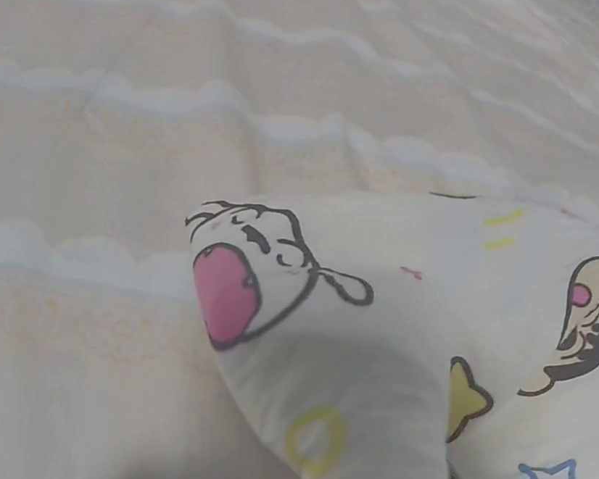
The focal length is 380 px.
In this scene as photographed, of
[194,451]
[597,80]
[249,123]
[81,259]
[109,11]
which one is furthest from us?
[597,80]

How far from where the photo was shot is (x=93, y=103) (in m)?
0.144

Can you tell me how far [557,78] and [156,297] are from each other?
347mm

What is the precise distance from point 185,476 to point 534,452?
9.6 cm

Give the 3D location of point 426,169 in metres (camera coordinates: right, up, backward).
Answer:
(0.054, 0.031, -0.156)

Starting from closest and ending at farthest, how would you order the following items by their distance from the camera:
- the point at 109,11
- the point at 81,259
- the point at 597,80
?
the point at 81,259
the point at 109,11
the point at 597,80

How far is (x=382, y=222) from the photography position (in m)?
0.100

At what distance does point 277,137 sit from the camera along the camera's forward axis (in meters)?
0.150

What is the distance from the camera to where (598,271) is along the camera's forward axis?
0.089 meters

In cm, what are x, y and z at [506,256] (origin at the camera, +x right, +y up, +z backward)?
(5.6, -0.4, -9.2)

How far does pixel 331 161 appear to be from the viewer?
14.8 cm

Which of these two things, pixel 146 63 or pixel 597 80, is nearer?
pixel 146 63

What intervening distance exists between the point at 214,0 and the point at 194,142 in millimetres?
117

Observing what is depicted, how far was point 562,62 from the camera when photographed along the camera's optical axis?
0.294 m

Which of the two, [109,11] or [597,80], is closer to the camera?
[109,11]

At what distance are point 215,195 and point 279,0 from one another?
0.511 ft

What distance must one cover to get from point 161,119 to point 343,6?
0.156 metres

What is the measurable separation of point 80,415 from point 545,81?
0.354 meters

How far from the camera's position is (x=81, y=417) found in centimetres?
8.8

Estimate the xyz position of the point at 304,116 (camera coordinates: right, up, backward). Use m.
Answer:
(0.001, 0.053, -0.160)

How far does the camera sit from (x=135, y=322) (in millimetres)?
104

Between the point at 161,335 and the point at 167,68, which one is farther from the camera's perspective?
the point at 167,68

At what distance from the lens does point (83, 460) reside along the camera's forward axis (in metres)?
0.083
